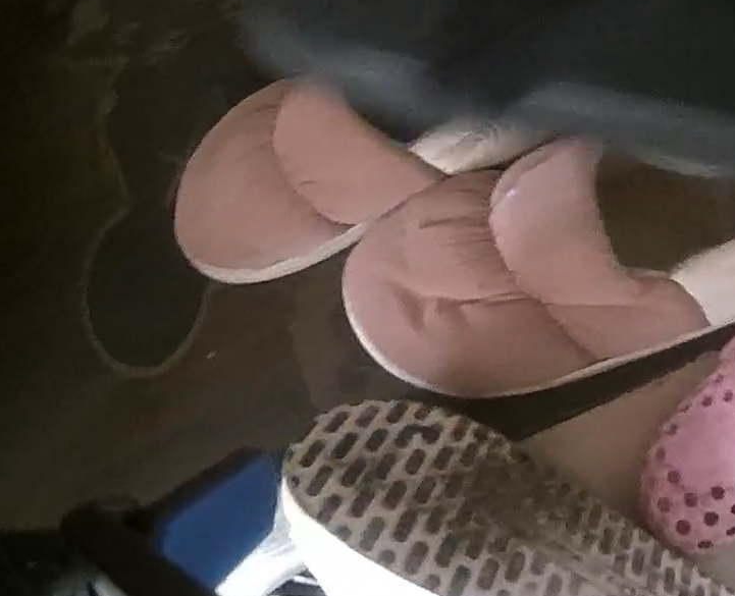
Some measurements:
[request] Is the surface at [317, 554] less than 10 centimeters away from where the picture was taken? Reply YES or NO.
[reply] NO
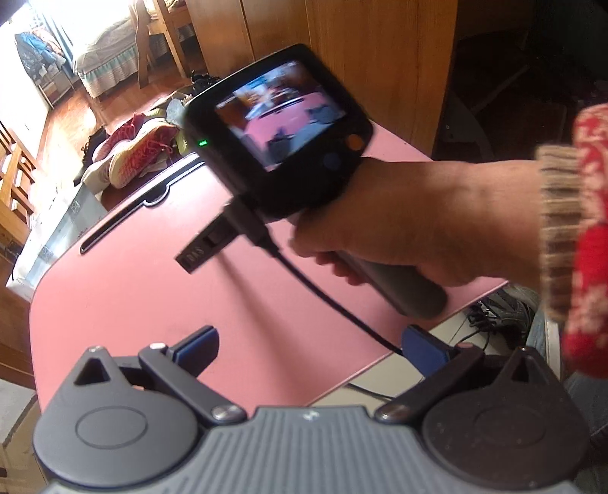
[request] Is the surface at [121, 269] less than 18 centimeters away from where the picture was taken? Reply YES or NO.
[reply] NO
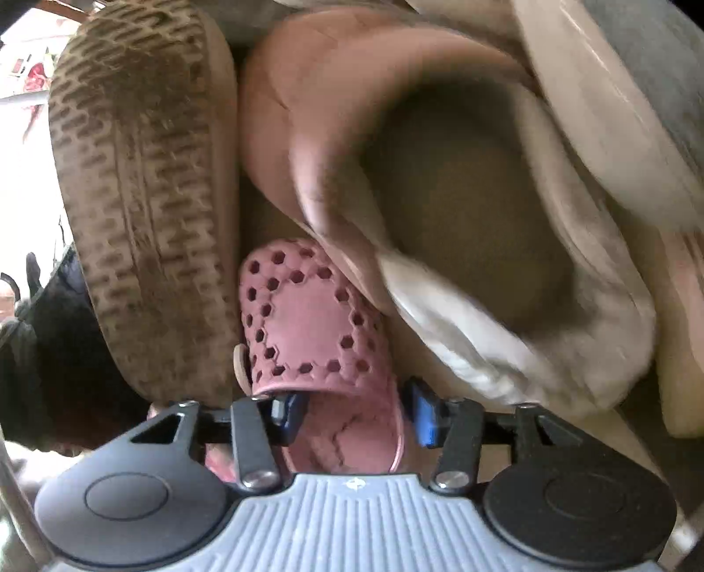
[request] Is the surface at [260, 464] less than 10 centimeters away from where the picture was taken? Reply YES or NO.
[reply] YES
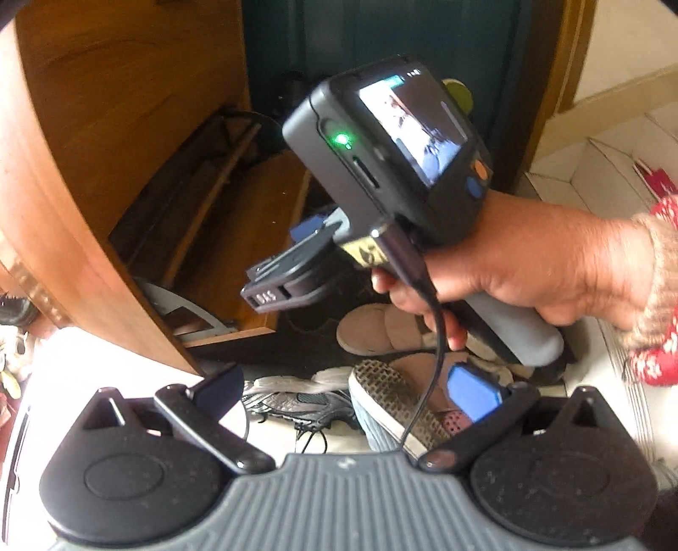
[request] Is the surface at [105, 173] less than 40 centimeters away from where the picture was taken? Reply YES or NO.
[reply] YES
